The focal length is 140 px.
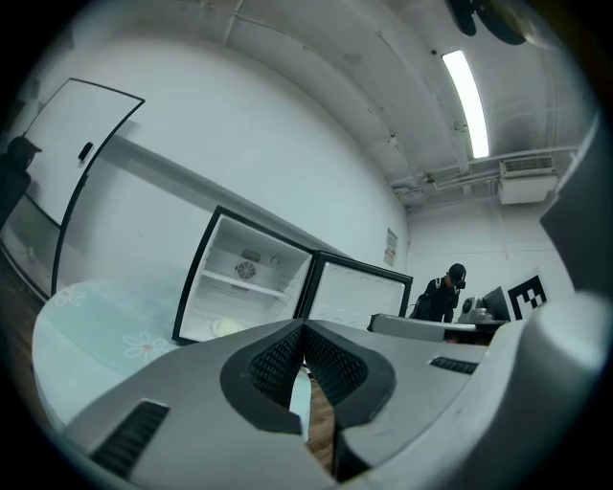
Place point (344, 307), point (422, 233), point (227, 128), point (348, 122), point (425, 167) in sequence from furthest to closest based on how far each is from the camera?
point (422, 233), point (425, 167), point (348, 122), point (227, 128), point (344, 307)

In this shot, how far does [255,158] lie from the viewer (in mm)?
927

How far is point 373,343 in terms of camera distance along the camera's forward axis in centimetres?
6.6

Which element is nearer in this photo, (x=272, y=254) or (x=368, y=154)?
(x=272, y=254)

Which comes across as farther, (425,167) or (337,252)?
(425,167)

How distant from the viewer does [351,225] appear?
1.511 metres

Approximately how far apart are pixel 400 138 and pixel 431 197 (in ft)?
4.866

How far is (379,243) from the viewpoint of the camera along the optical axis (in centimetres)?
186.1

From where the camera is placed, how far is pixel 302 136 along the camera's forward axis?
3.855 ft

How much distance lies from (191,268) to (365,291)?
587 mm

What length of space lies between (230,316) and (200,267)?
334mm

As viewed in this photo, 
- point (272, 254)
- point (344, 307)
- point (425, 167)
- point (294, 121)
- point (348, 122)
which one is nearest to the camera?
point (344, 307)

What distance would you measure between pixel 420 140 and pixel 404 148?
0.254 meters

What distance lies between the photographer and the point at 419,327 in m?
0.097

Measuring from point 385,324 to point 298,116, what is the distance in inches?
68.12

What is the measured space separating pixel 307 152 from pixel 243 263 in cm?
115.2

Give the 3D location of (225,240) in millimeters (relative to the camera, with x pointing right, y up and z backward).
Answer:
(-358, 21, -585)

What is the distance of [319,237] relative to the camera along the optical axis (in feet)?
4.103

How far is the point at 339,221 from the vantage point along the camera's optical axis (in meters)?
1.406

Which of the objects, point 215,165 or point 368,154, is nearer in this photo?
point 215,165

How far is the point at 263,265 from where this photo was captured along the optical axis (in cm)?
67.8

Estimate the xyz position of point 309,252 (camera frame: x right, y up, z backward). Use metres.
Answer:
(0.011, -0.027, -0.581)

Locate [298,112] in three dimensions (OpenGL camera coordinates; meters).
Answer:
(-0.090, 1.355, -1.159)
